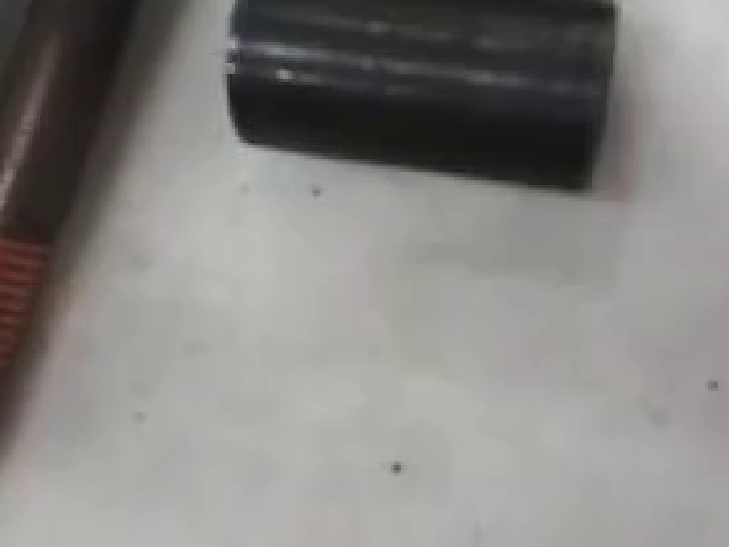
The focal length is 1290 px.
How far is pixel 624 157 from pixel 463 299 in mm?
21

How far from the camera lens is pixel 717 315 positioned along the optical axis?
0.13 metres

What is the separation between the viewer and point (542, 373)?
0.13 meters

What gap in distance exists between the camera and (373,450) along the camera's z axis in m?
0.13

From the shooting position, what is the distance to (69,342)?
0.14 meters

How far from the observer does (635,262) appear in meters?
0.13

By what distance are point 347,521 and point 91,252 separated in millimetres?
39

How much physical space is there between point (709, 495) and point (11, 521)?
71 mm

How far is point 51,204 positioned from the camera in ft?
0.43

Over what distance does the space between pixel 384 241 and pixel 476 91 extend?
0.073ft

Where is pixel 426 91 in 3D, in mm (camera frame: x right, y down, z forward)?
(6, -16, 117)

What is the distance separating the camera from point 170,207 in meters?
0.14

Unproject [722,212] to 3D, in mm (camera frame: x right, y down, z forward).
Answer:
(35, -6, 127)

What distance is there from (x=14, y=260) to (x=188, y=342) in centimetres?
1.9

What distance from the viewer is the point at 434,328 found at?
0.13m

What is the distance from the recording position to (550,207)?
130 millimetres

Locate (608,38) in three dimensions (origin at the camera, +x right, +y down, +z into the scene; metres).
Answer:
(0.021, -0.021, 0.115)

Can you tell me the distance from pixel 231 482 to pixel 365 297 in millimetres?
23
